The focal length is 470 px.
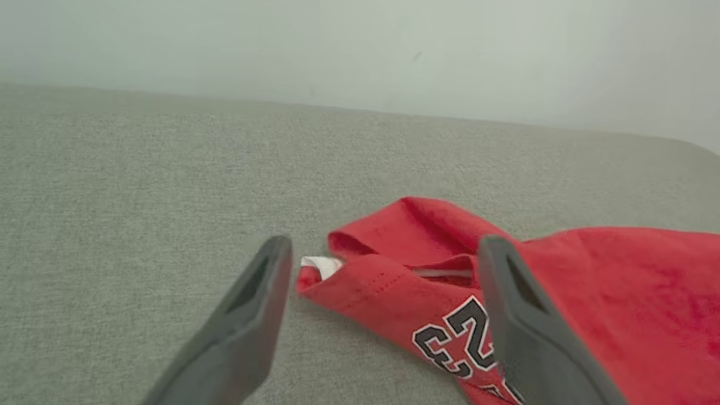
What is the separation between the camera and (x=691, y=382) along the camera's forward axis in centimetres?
21.2

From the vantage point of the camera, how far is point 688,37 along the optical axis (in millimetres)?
643

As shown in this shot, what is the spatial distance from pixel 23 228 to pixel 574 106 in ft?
2.187

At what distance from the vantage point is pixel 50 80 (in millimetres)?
454

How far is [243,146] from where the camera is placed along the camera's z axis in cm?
30.8

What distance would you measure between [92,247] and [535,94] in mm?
577

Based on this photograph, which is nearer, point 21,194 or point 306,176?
point 21,194

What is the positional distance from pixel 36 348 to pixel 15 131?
0.150m

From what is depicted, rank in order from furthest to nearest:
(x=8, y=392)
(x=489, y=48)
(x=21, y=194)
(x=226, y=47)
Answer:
(x=489, y=48) → (x=226, y=47) → (x=21, y=194) → (x=8, y=392)

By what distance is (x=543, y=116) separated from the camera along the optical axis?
0.667 metres

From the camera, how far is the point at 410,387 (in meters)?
0.204

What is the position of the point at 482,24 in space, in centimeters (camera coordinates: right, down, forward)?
(14.2, -20.7, 54.3)

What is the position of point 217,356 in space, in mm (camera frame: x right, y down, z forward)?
(-22, 24, 75)

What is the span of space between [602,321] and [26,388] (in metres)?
0.233

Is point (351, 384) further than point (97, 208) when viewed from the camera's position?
No

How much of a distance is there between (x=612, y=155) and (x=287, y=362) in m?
0.406

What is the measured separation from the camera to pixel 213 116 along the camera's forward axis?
1.109ft

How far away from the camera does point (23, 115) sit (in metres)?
0.284

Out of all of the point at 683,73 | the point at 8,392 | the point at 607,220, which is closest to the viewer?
the point at 8,392

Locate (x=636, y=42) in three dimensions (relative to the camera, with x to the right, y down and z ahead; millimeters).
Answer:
(378, -219, 626)

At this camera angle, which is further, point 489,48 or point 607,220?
point 489,48

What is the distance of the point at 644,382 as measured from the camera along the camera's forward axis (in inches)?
8.09

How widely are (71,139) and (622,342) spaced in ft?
1.014
